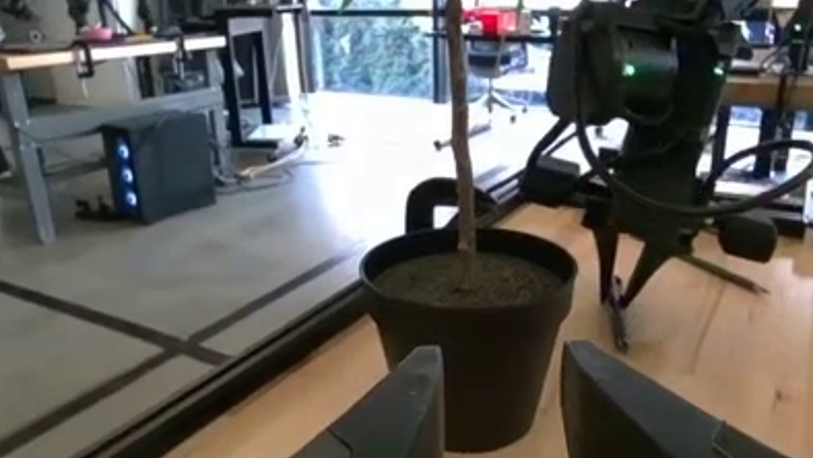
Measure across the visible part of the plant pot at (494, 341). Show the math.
True span ≈ 9.1 cm
Edge pixels: (382, 340), (554, 340)
Span in the image = 554 − 382 = 172 px
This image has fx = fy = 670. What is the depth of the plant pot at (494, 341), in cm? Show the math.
Distance = focal length × true span / span in the image = 670 × 9.1 / 172 = 35.4 cm
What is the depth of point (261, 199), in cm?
379.5
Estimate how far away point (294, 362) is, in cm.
46.9
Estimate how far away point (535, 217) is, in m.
0.760
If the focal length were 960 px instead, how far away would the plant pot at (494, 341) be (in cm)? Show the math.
Distance = focal length × true span / span in the image = 960 × 9.1 / 172 = 50.8 cm
